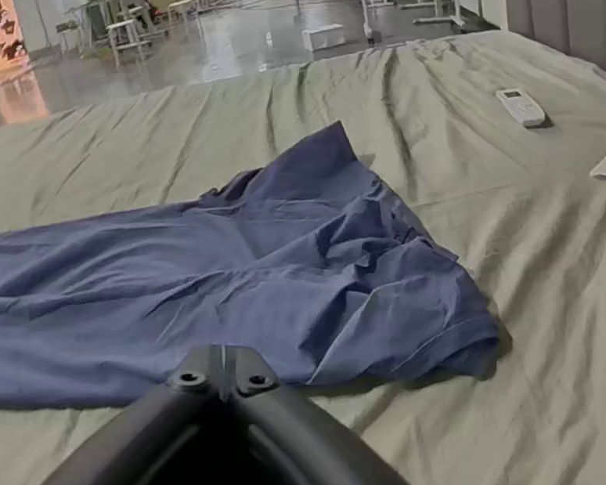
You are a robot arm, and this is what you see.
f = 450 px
- how far is the surface at (108, 127) from the surface at (387, 179) in real life
(Unit: cm)
- About 68.7 centimeters.
- Which one is more distant from the lens: the surface at (459, 54) or the surface at (387, 179)?
- Probably the surface at (459, 54).
- Estimate the true distance between the surface at (371, 440) and the surface at (459, 54). (Unit: cm)
- About 94.5 centimeters apart.
- I'm checking: the surface at (437, 436) further than 60 centimeters from the camera?
- no
- Okay, the surface at (257, 222) versus the surface at (371, 440): which one's closer to the camera?
- The surface at (371, 440) is in front.
- Straight-line distance, the surface at (437, 436) to the surface at (113, 337)? (Unit: cm)
- Roughly 28.2 centimeters.
- how far away is the surface at (108, 127) from the camera in this shot
(Unit: cm)
- The depth is 92.9 centimeters.
- Say the depth of the surface at (113, 337). (Unit: cm)
- Somewhere near 37.7 centimeters.
